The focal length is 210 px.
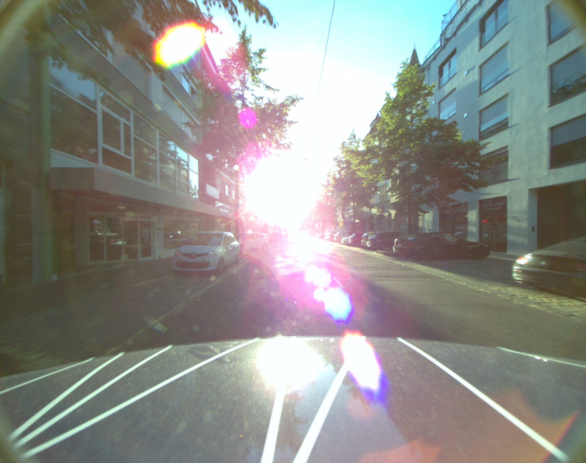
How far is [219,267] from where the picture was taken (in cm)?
748

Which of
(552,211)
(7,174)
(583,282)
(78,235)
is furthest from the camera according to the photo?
(552,211)

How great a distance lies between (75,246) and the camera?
8.16 meters

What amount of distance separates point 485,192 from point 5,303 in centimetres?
2088

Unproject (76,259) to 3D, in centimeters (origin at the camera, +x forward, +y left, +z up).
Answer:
(818, 865, -102)

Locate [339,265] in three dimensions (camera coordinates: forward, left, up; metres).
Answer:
(9.90, -2.17, -1.51)

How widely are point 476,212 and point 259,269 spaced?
14.9 meters

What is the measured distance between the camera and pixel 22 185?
17.0 ft

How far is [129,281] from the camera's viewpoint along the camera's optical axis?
665 cm

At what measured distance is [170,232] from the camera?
1514 centimetres

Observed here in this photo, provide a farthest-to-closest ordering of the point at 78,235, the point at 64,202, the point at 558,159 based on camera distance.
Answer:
the point at 558,159 → the point at 78,235 → the point at 64,202

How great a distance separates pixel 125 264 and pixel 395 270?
12012 mm

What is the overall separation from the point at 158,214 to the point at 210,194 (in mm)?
6320

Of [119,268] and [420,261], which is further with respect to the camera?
[420,261]

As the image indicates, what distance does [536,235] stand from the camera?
35.5ft

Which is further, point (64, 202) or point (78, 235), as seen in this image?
point (78, 235)

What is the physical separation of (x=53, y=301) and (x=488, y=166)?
17.2m

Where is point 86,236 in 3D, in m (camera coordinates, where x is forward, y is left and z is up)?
(8.56, 8.62, -0.12)

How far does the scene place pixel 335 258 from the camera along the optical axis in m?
12.4

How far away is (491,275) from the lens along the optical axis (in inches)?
298

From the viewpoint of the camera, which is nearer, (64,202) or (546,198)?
(64,202)

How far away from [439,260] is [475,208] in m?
6.15

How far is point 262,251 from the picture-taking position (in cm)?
1681
